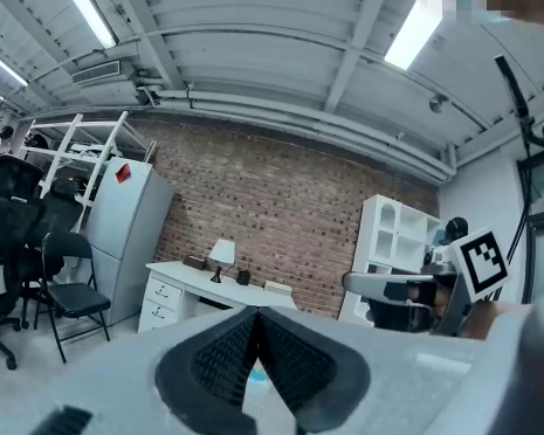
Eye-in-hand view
Q: From the viewpoint of this shot, is the fridge at (129, 247) under 0.8 m away?
(1) No
(2) Yes
A: 1
Q: From the camera's viewpoint, is pixel (400, 235) closer in than pixel (377, 285)?
(1) Yes
(2) No
A: 2
Q: Okay, pixel (349, 278) versus pixel (206, 158): which one's closer to the camera?
(1) pixel (206, 158)
(2) pixel (349, 278)
A: 2
Q: between pixel (350, 173) and pixel (174, 246) which is further from camera
(1) pixel (174, 246)
(2) pixel (350, 173)
A: 2
Q: What depth does the camera see pixel (250, 192) at?
(1) 3.44 m
(2) 1.96 m
A: 2
